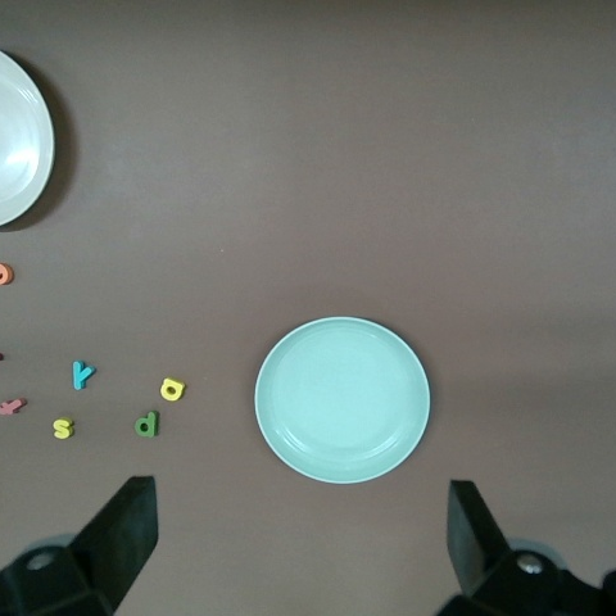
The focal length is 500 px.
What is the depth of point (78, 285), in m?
0.584
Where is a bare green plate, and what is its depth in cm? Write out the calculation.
Position in the image: (342, 399)
Endpoints: (254, 400), (430, 400)
Apparent span = 430 − 254 = 176 px
Physical span ≈ 20.1 cm
Depth = focal length × physical span / apparent span = 500 × 20.1 / 176 = 57.1 cm
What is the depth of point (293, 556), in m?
0.630
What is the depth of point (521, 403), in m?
0.580
